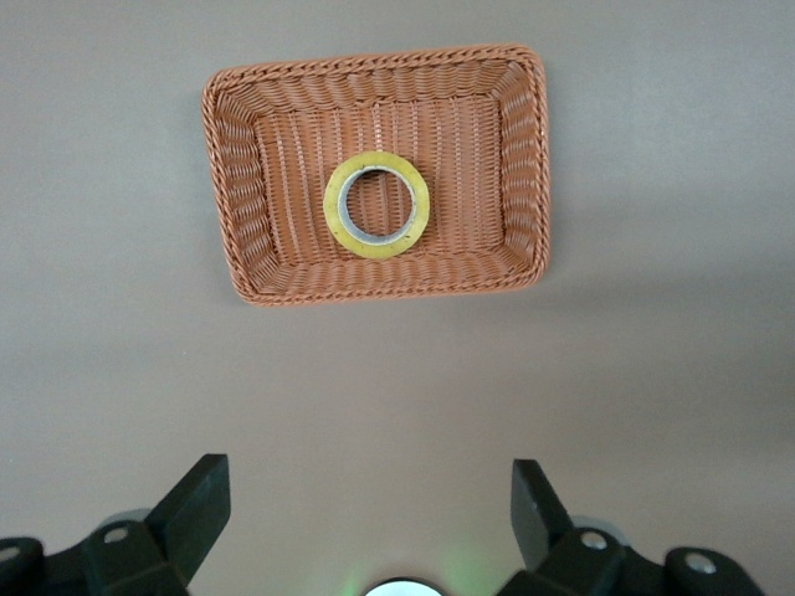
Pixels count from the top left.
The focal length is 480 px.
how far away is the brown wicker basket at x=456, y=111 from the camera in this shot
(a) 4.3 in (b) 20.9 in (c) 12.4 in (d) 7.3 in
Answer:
b
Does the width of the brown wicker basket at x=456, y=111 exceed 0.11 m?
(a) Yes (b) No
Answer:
a
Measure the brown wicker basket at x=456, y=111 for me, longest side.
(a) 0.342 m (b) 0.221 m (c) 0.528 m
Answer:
a
